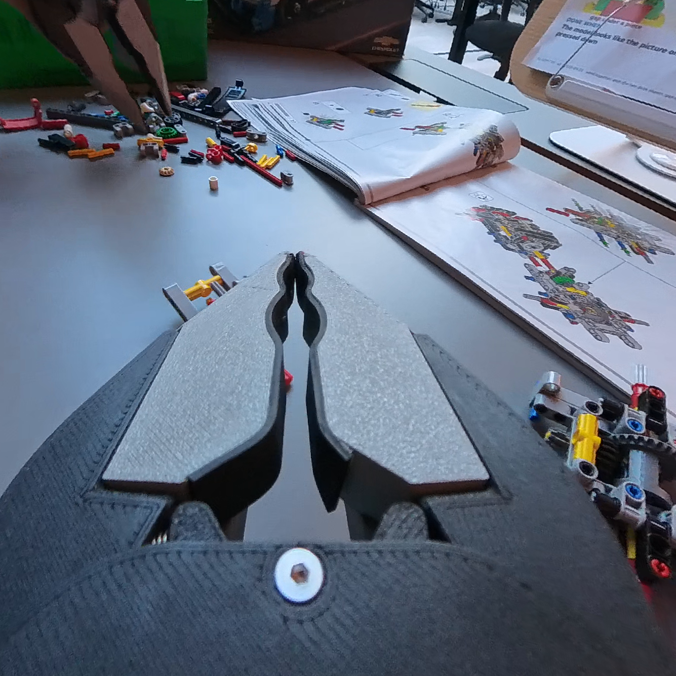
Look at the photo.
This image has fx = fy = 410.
What's the z-distance of the spot at pixel (292, 233) from the camera in mm? Number only.
303
Calculate the distance from the spot at pixel (155, 20) to the spot at pixel (291, 196). Report lengths in mm. Number only.
333
Next, the distance between the spot at pixel (659, 447) and the spot at pixel (613, 47). Report lengths in mm. Number only.
368
From the camera's viewpoint, is the spot at pixel (291, 196) closer in than the spot at pixel (155, 20)? Write 1 for yes and 0 for no.
1
